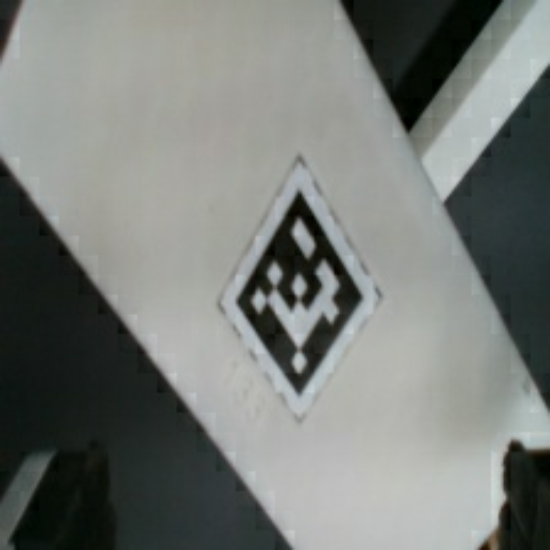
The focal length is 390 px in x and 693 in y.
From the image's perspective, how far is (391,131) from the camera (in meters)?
0.075

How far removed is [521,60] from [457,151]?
40 millimetres

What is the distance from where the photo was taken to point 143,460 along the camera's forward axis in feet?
0.993

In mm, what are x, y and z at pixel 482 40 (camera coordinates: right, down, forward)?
(118, -75, 225)

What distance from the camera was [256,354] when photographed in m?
0.085

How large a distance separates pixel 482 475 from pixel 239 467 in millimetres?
58

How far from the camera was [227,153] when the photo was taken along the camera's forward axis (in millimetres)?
76

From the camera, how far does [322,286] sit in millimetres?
82

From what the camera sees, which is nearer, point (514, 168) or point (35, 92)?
point (35, 92)

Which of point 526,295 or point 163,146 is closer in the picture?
point 163,146

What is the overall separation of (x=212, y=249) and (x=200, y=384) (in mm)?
19

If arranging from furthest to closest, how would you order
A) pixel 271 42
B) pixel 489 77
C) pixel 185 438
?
pixel 185 438 > pixel 489 77 > pixel 271 42

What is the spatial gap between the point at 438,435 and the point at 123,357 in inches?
9.59

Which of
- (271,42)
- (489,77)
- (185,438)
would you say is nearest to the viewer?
(271,42)

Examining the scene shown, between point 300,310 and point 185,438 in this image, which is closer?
point 300,310

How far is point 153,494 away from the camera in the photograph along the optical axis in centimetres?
31.0

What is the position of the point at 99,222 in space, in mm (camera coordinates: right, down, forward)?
(-36, -5, 78)

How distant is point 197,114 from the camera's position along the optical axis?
0.243 ft

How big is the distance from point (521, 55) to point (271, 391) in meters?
0.192

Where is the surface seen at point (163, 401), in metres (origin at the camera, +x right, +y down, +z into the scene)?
(-0.087, 0.055, 0.291)

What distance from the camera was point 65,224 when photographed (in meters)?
0.078

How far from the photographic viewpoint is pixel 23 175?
0.076 meters
